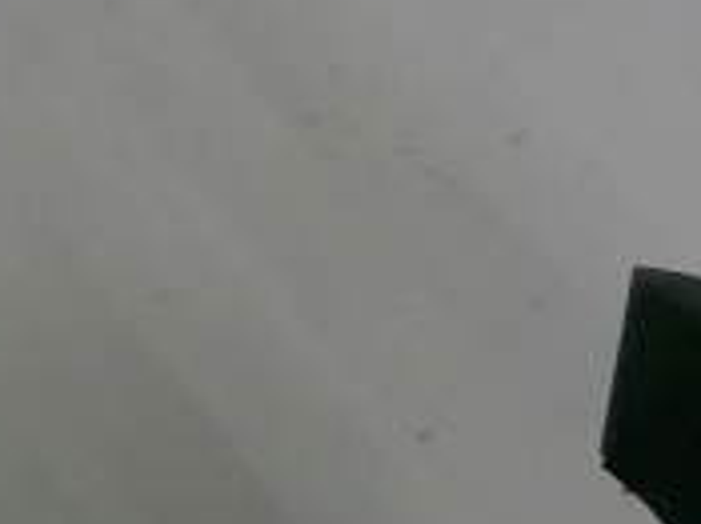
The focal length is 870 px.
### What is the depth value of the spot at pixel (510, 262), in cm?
around 18.6 centimeters

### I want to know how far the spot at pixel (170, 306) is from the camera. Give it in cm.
around 17.0 centimeters

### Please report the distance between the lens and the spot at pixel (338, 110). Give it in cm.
around 18.5 centimeters

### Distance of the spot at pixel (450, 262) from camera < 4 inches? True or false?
false

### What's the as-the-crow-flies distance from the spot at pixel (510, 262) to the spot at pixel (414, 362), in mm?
around 29 millimeters

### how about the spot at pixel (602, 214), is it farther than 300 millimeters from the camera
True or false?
false

